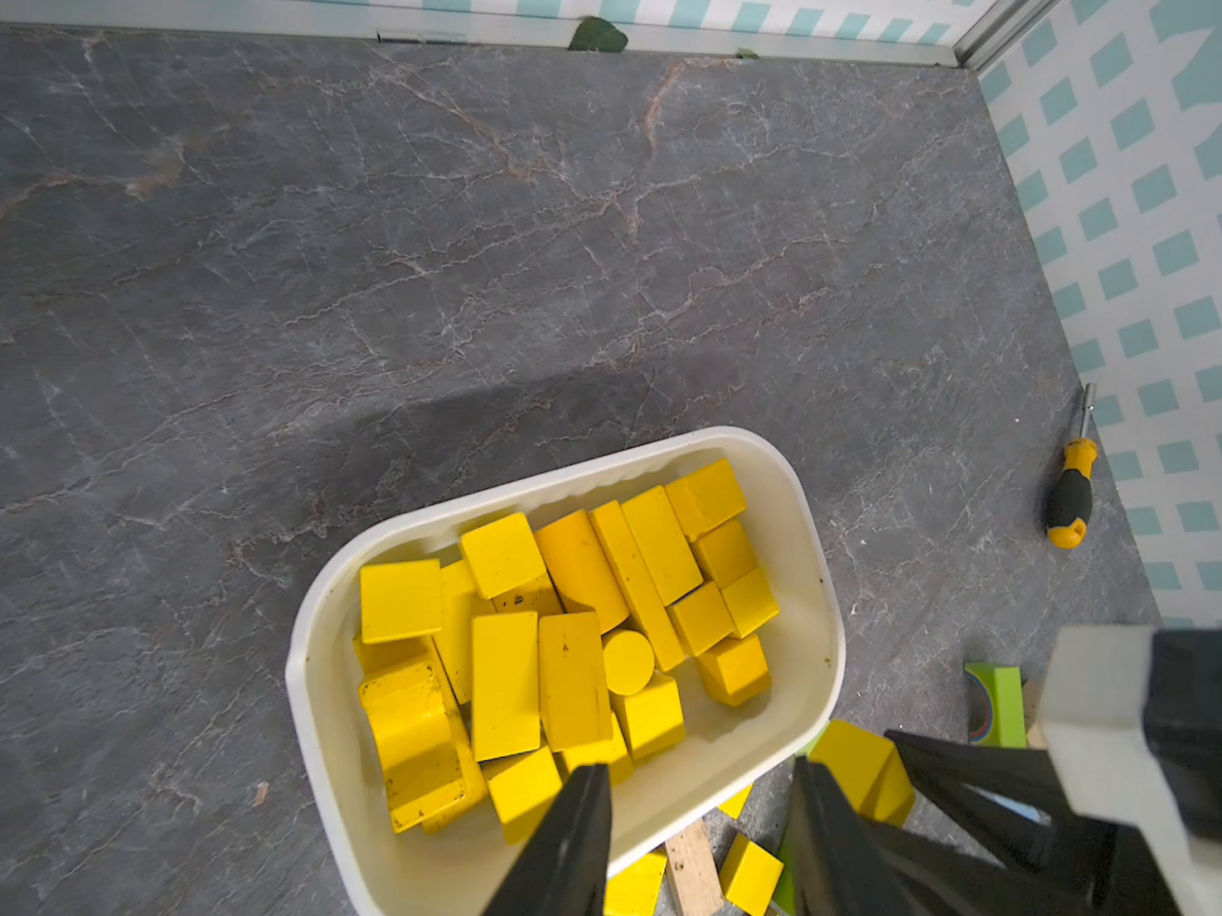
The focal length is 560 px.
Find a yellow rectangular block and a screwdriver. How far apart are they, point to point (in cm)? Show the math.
Yellow rectangular block: pixel (503, 633), depth ≈ 26.4 cm
Screwdriver: pixel (1067, 516), depth ≈ 49.2 cm
Gap in the image plane ≈ 42.3 cm
Depth gap = 49.2 - 26.4 = 22.8 cm
Total distance = √(gap in the image plane² + depth gap²) = √(42.3² + 22.8²) = 48.1 cm
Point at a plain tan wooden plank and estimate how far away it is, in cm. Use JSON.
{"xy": [691, 865], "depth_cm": 30.6}
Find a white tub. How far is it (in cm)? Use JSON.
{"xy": [420, 882], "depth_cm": 22.9}
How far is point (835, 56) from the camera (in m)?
0.506
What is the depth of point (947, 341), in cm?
49.0
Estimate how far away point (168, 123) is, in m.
0.261
